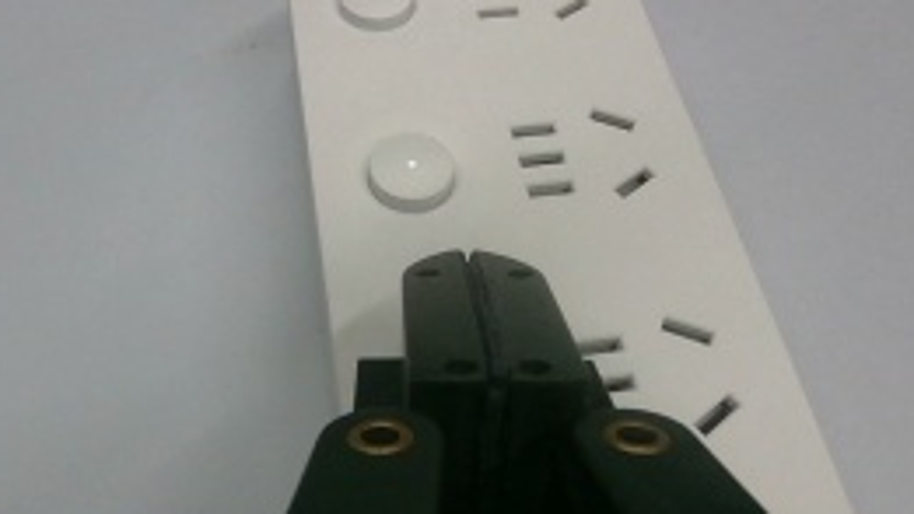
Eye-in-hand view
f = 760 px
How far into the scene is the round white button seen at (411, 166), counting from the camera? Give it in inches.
Roughly 5.1 in.

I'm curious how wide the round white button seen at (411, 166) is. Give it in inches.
Roughly 0.6 in.

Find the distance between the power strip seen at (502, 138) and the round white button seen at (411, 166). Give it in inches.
Roughly 0.7 in.

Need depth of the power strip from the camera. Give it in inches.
Roughly 5.3 in.

